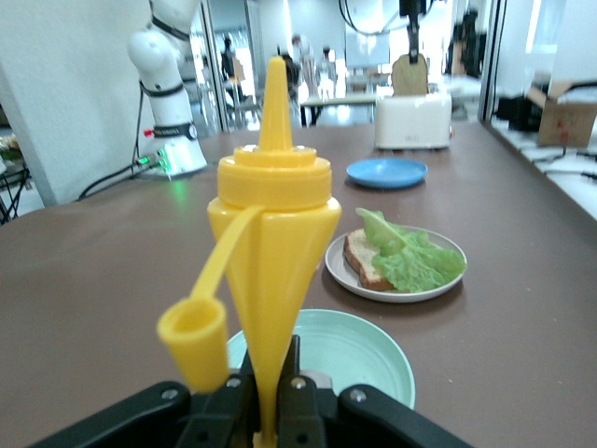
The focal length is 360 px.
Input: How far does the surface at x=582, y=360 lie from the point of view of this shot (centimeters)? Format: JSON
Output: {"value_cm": 36.1}
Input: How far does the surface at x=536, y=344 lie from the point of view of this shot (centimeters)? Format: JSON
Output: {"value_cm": 38.3}
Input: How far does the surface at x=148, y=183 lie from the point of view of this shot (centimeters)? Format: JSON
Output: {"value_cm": 104.7}
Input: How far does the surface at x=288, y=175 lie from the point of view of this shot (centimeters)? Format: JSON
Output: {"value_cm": 11.4}
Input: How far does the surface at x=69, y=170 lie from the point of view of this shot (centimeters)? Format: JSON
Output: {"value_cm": 109.4}
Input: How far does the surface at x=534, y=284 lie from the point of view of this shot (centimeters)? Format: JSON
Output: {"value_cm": 48.0}
